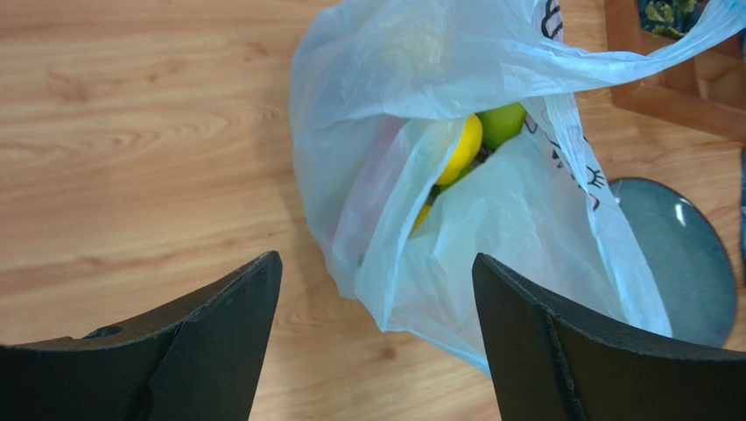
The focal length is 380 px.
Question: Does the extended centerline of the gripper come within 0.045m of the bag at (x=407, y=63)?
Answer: Yes.

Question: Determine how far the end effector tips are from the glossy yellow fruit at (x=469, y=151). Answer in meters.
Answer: 0.214m.

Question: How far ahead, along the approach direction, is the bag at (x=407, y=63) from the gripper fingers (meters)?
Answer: 0.159m.

